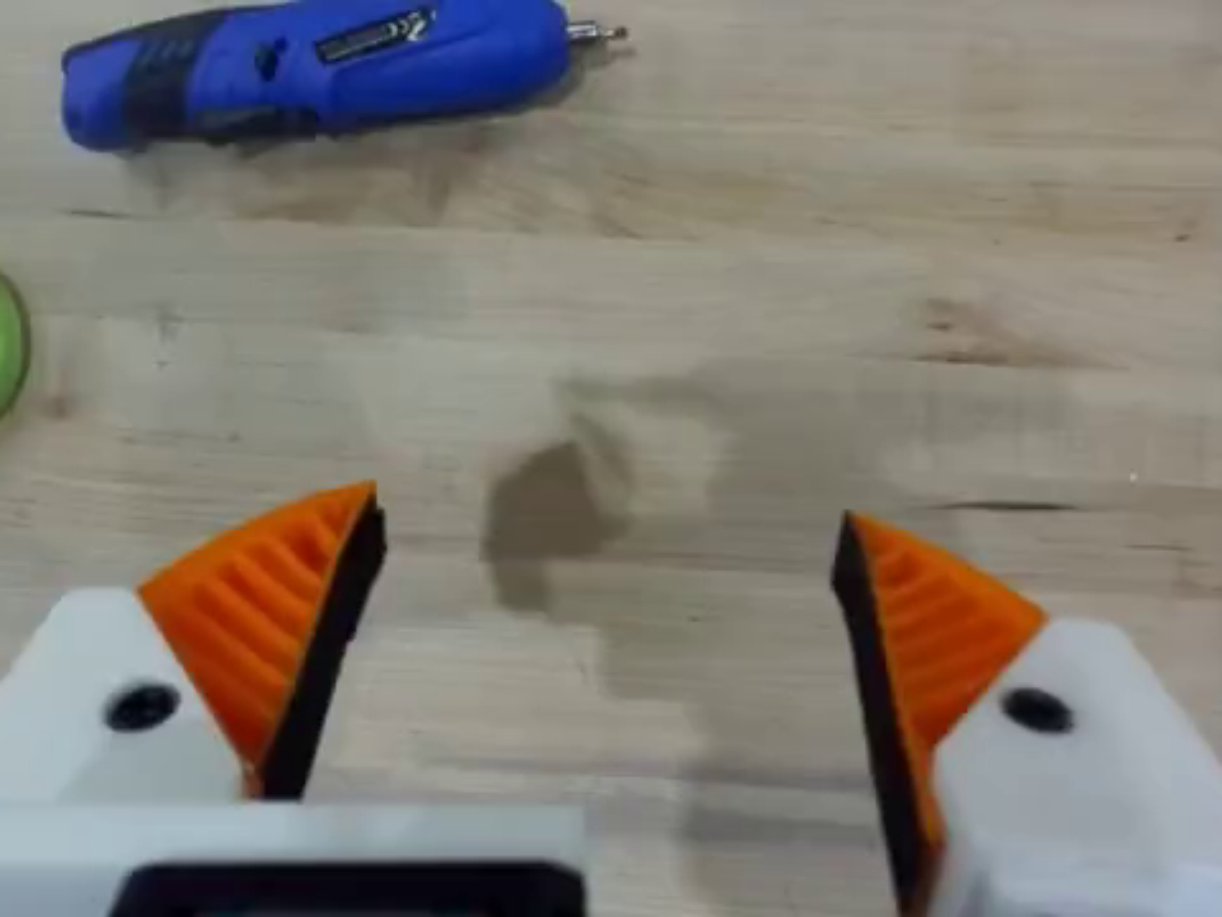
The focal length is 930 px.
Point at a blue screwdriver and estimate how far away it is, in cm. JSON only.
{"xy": [309, 67], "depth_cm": 35.9}
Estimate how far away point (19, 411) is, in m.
0.405
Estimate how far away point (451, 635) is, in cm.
39.5
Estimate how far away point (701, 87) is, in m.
0.395
